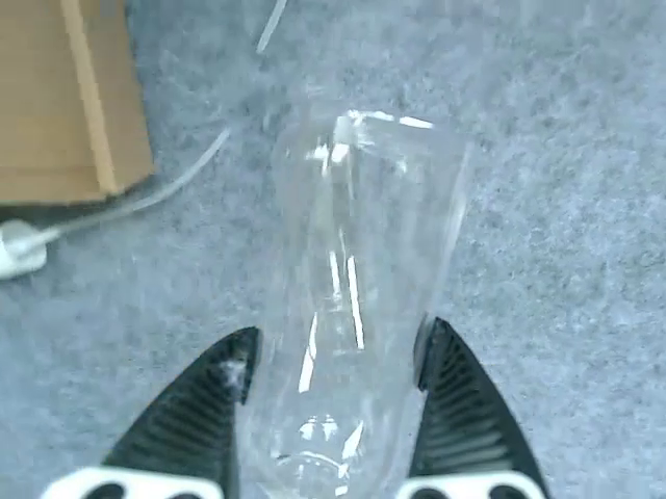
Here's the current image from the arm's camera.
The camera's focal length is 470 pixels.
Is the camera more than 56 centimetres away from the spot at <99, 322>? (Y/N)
N
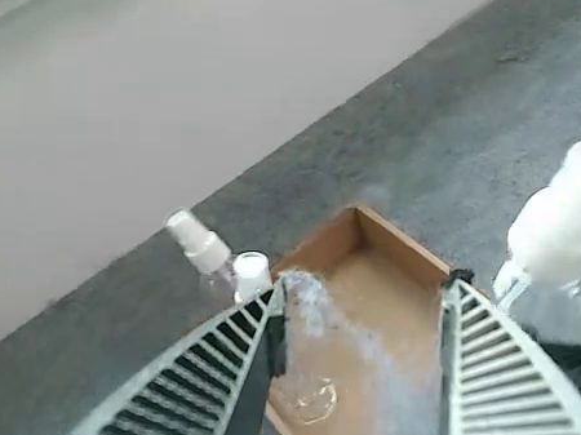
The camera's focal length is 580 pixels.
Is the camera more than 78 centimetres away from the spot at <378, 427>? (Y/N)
N
